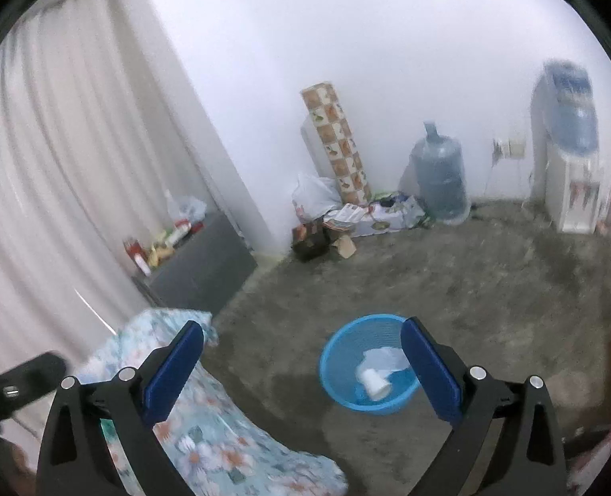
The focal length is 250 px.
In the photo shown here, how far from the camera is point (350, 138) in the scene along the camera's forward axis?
4.048 feet

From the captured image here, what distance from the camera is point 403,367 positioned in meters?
0.608

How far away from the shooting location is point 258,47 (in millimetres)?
1143

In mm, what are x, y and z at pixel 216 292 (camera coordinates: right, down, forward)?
(-465, 233, 1217)

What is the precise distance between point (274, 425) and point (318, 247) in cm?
85.7

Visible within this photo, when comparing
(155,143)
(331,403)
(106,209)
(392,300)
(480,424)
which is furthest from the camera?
(155,143)

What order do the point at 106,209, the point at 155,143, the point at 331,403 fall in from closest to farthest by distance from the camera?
1. the point at 331,403
2. the point at 106,209
3. the point at 155,143

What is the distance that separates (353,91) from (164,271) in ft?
4.342

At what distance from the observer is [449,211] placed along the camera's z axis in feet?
3.477

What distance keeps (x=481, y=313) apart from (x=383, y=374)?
395 millimetres

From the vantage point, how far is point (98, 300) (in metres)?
0.901

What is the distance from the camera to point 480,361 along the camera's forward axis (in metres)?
0.535

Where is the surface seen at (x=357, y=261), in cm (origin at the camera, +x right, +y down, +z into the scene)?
(24.6, 6.4, 114.4)

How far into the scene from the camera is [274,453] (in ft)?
0.954

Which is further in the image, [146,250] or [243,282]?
[243,282]

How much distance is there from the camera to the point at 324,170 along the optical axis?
1590 millimetres

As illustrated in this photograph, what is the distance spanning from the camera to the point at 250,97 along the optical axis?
1.180 meters

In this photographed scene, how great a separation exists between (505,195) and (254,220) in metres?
1.431

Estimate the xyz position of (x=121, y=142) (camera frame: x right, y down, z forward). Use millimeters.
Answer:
(-1032, -610, 1009)

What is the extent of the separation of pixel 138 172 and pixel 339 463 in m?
1.613

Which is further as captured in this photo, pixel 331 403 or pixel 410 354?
pixel 331 403

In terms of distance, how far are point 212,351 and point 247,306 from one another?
0.971 ft

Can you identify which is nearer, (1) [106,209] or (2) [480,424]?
(2) [480,424]
